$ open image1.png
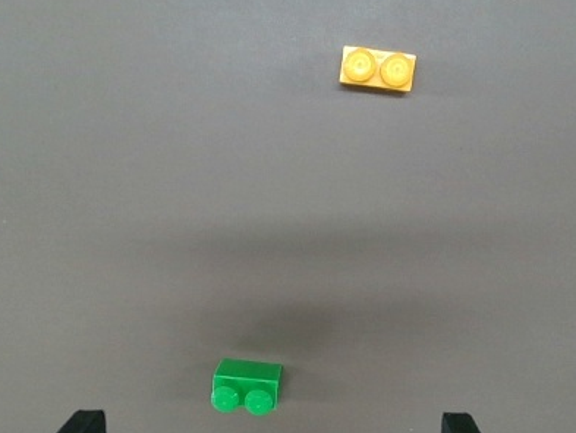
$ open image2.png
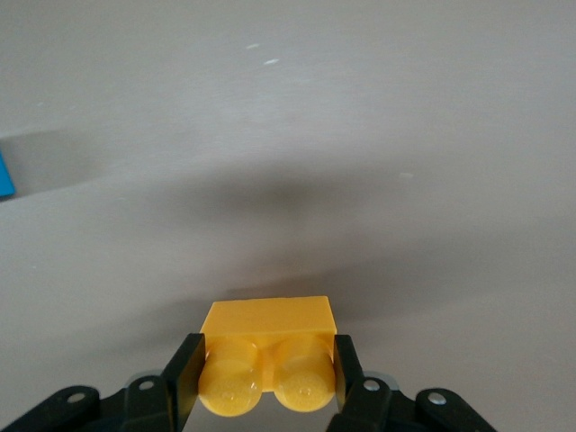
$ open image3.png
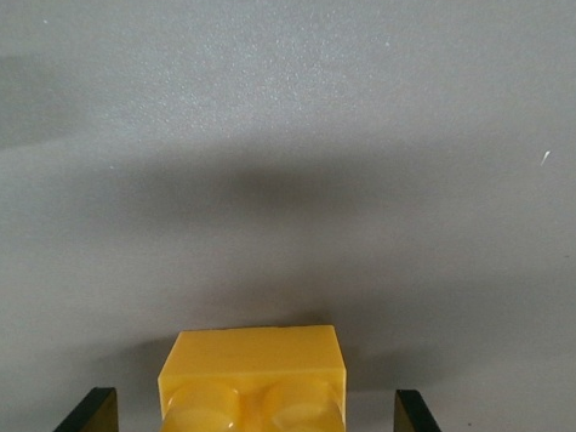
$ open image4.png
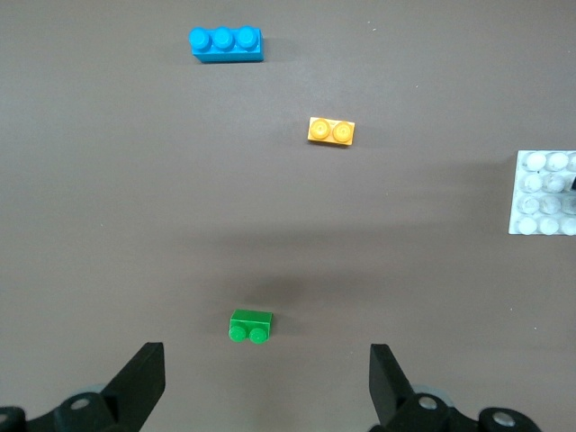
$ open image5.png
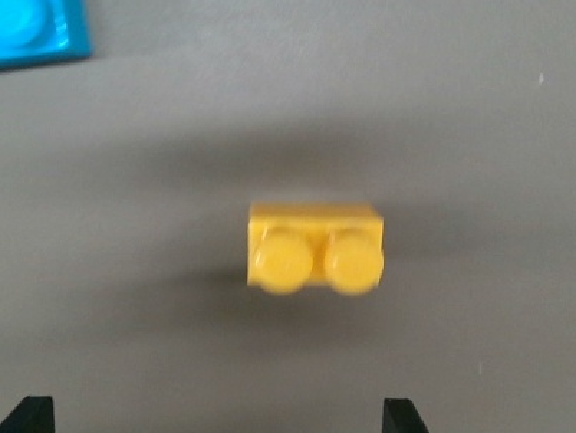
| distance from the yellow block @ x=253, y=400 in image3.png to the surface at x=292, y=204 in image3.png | 73 millimetres |
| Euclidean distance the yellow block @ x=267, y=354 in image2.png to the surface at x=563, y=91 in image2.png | 227 millimetres |
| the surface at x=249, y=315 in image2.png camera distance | 170 millimetres |
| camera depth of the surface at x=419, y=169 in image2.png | 211 millimetres |
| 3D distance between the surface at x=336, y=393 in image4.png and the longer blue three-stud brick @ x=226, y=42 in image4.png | 578 millimetres |
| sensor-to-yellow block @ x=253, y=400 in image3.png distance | 154 millimetres |
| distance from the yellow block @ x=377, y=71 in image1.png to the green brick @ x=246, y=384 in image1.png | 316 millimetres |
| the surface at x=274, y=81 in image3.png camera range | 175 millimetres |
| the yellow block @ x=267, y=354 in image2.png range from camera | 153 millimetres |
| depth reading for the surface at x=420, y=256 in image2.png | 222 millimetres |
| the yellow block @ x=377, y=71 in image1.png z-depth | 479 millimetres |
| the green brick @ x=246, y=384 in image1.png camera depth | 550 millimetres |
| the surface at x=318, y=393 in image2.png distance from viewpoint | 137 millimetres |
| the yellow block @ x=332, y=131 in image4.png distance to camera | 481 millimetres |
